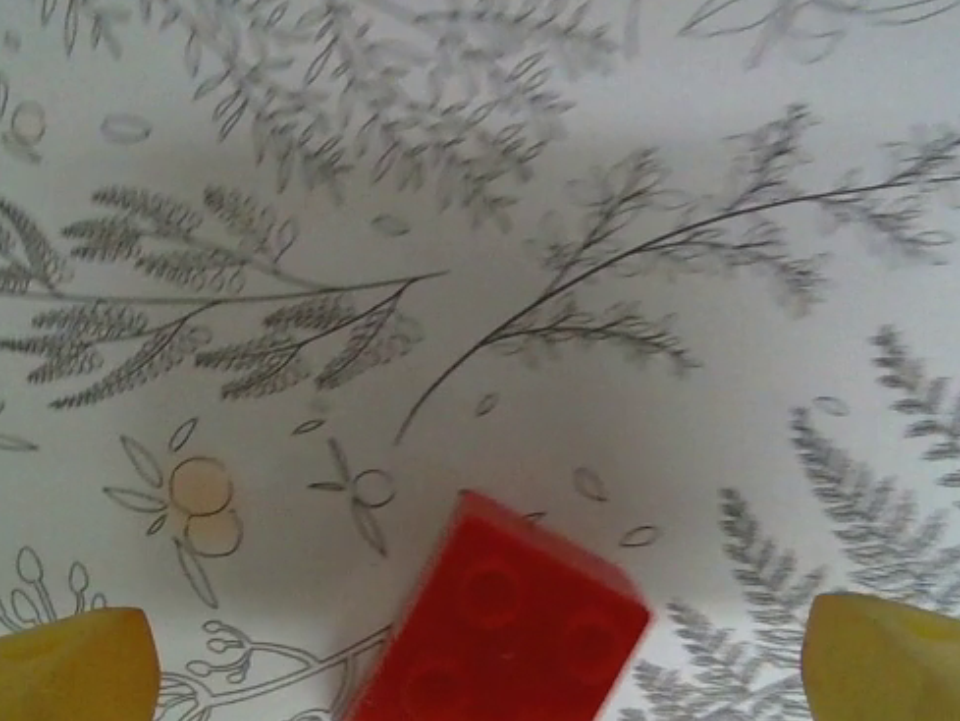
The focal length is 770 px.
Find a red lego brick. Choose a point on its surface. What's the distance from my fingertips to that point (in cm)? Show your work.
Where the fingertips would meet: pixel (478, 640), depth: about 9.4 cm
Red lego brick: pixel (521, 629), depth: about 10.9 cm
Ahead = object depth - fingertip depth = 10.9 - 9.4 = 1.5 cm
Right of the fingertips: about 0.6 cm
Down from the fingertips: about 0.4 cm
Total distance = sqrt(ahead^2 + right^2 + down^2) = sqrt(1.5^2 + 0.6^2 + 0.4^2) = 1.7 cm
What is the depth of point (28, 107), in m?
0.128
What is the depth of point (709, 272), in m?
0.128
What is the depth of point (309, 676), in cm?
13.1
